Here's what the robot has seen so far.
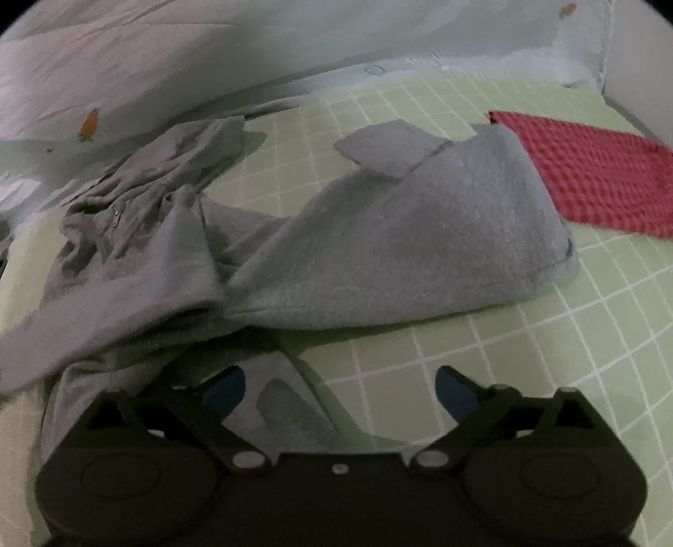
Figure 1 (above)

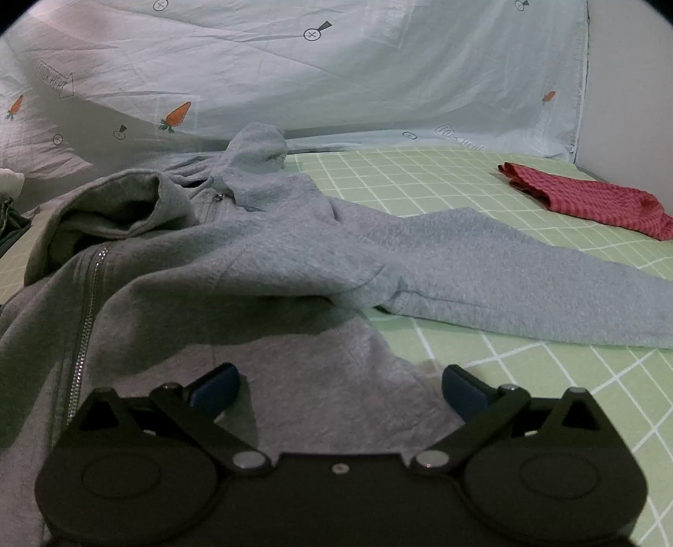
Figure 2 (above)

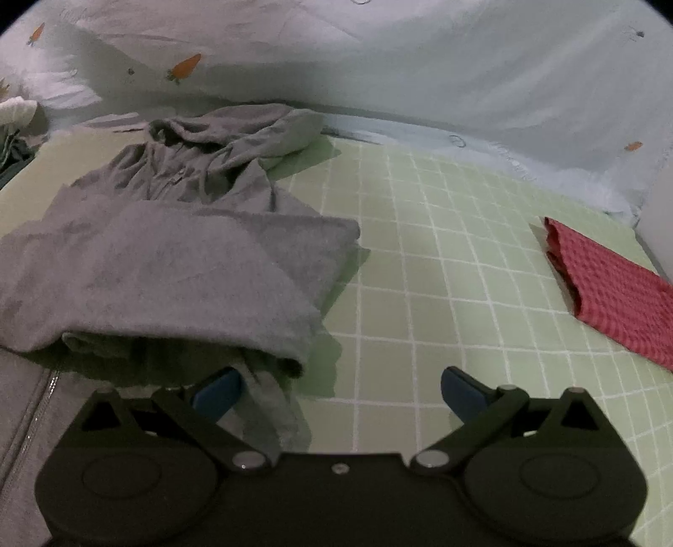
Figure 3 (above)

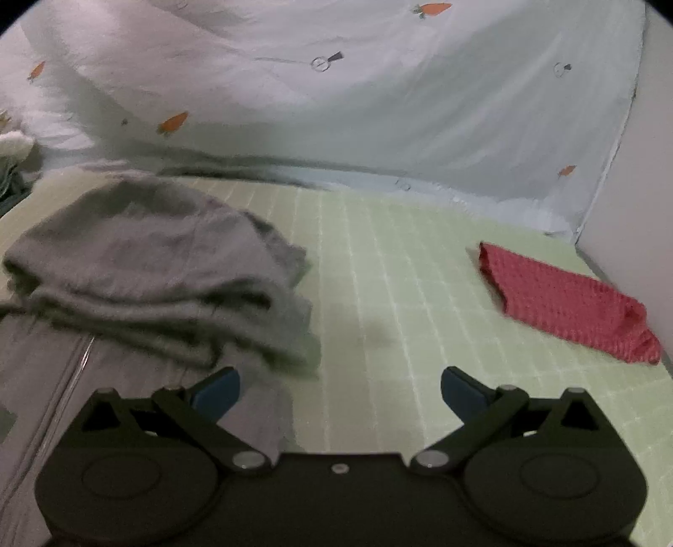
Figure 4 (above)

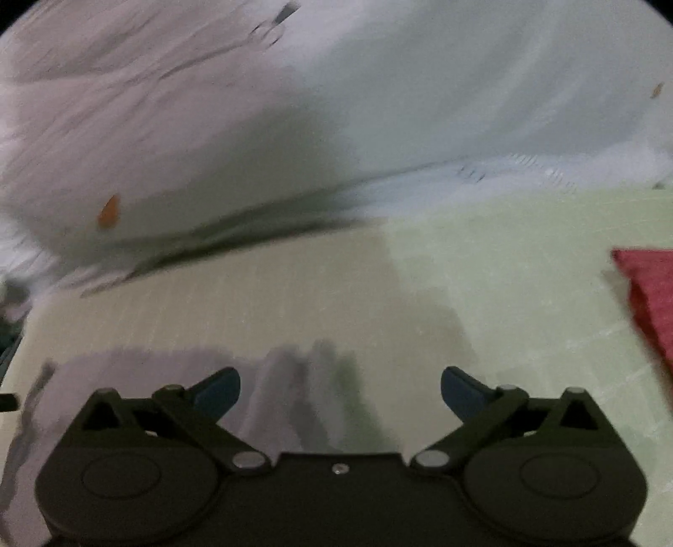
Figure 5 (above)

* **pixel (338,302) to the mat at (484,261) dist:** 14.0 cm
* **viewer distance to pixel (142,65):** 20.7 cm
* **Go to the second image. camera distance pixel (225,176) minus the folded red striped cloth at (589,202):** -4.8 cm
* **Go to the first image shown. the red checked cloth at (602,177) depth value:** 20.2 cm
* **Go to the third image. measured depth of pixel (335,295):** 23.5 cm
